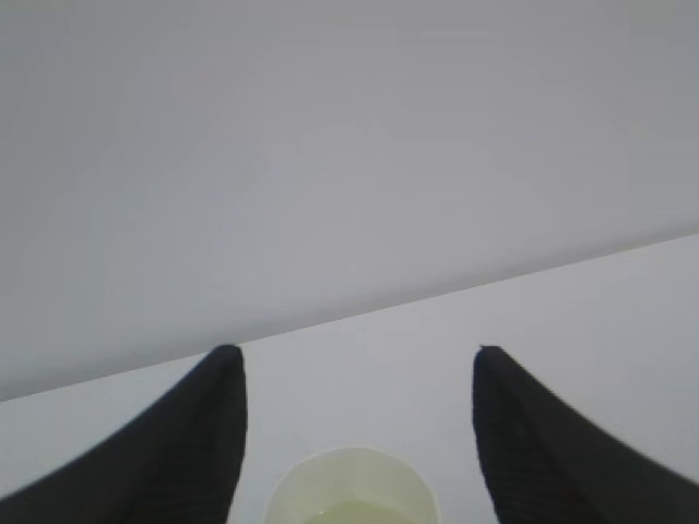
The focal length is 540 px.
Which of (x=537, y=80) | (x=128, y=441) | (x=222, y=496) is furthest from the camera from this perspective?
(x=537, y=80)

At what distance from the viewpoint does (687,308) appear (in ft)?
1.505

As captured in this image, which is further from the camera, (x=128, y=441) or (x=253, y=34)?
(x=253, y=34)

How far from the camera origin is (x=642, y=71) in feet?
1.587

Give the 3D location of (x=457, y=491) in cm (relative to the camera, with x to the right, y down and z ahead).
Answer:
(6.3, 14.4, 31.5)

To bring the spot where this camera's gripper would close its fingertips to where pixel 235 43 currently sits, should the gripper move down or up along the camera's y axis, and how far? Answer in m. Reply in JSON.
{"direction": "up", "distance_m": 0.172}

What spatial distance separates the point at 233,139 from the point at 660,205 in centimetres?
45.1

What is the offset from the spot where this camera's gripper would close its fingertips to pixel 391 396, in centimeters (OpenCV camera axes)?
(2.8, 8.0, 27.4)

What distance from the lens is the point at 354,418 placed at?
0.378m

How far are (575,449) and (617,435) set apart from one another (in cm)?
31.3

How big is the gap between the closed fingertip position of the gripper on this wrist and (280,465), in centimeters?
25.6

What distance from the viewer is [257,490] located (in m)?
0.330

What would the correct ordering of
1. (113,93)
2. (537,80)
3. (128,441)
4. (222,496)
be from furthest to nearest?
(537,80), (113,93), (222,496), (128,441)

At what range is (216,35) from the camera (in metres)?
0.371

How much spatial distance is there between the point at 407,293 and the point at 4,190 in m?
0.350

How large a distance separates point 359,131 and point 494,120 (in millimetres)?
122

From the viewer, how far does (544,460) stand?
78 millimetres

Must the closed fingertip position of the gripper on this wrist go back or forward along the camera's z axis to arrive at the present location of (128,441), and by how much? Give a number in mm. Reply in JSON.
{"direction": "back", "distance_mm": 39}

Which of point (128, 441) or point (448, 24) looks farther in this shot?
point (448, 24)

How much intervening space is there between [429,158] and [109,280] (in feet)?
0.936

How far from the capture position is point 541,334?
0.446 m

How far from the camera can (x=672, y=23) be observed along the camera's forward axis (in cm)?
46.8

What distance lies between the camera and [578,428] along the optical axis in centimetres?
8.3

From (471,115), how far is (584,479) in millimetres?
419

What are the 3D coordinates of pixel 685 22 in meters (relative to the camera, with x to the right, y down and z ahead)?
(0.293, -0.194, 0.472)

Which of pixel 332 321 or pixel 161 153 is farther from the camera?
pixel 332 321

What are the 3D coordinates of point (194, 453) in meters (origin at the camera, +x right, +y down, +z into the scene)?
(-0.026, 0.035, 0.090)
